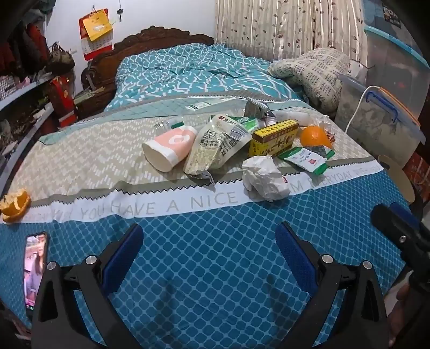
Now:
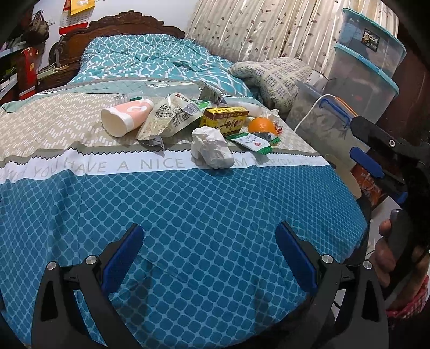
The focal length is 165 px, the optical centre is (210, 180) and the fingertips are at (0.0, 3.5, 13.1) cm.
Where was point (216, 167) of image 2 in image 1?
[271, 200]
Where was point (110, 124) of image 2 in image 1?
[153, 158]
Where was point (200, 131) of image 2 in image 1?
[251, 163]
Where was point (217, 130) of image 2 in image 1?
[268, 159]
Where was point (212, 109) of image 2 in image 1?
[261, 131]
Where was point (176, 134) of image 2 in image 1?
[225, 163]
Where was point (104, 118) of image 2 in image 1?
[146, 151]
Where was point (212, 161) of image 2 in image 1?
[266, 195]
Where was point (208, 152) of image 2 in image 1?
[262, 187]
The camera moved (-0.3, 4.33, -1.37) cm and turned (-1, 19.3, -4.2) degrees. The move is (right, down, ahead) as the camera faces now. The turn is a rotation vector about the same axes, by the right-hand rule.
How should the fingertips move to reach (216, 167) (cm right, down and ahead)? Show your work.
In image 1: (271, 200)
Lens distortion: small
With the camera's turn undone = (271, 200) rotated by (1, -19.3, 4.2) degrees = (211, 198)
Parallax in y = 198 − 167 = 31 px
Pixels from centre = 198 − 180 = 18 px
Depth = (focal length × move down − pixels from centre × move ahead) ÷ parallax = (165 × 4.33 − 18 × (-1.37)) ÷ 31 = (714.45 − (-24.66)) ÷ 31 = 739.11 ÷ 31 = 23.8 cm
Right of the camera = (x − centre x) × depth ÷ focal length = (216 − 210) × 23.8 ÷ 165 = 0.9 cm
Down from the camera = (y − centre y) × depth ÷ focal length = (167 − 180) × 23.8 ÷ 165 = -1.9 cm
Offset = (right, down, depth) − fingertips = (0.9, -1.9, 23.8) − (0.0, 3.5, 13.1) = (0.9, -5.4, 10.7) cm
Between the fingers? no
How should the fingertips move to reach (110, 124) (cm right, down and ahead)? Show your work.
In image 1: (153, 158)
Lens distortion: too large to triangulate
Depth by eye ≈ 22.1 cm
Right of the camera ≈ -16.4 cm
Down from the camera ≈ -9.2 cm
Offset = (right, down, depth) − fingertips = (-16.4, -9.2, 22.1) − (0.0, 3.5, 13.1) = (-16.4, -12.7, 9.0) cm
Between the fingers? no
